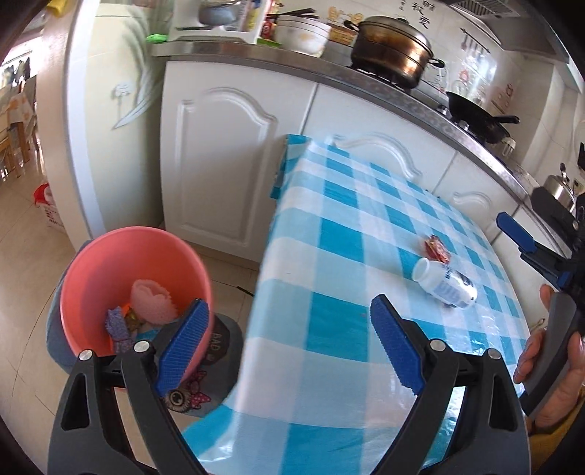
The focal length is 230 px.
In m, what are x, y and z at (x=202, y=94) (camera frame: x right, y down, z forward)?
(-0.220, -0.365, 0.449)

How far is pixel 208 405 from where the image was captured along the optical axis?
31.6 cm

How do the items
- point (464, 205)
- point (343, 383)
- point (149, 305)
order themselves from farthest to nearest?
point (464, 205) > point (149, 305) > point (343, 383)

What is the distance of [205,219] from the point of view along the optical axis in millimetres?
720

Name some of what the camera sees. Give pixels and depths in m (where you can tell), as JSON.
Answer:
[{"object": "white plastic bottle", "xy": [444, 283], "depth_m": 0.203}, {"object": "grey cartoon-printed seat", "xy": [205, 380], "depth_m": 0.348}, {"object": "pink bin", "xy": [132, 288], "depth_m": 0.315}, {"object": "bowl", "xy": [303, 33]}, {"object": "blue-checked tablecloth", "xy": [329, 227], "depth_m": 0.264}, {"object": "steamer pot", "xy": [395, 50]}]

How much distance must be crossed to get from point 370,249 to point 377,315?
0.545 ft

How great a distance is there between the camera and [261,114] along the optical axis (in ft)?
1.579

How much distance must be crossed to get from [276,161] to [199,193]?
0.881 feet

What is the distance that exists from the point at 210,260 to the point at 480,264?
0.909 metres

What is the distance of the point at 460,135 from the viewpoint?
39.9 centimetres

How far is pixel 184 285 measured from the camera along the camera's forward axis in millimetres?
326

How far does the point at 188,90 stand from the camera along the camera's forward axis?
441 millimetres

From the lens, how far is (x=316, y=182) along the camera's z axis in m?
0.341

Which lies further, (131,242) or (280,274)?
(131,242)

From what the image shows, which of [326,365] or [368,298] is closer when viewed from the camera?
[326,365]

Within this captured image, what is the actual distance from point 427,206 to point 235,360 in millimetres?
545

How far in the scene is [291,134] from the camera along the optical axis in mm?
506

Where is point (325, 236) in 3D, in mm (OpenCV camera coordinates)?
(41, -2, 249)
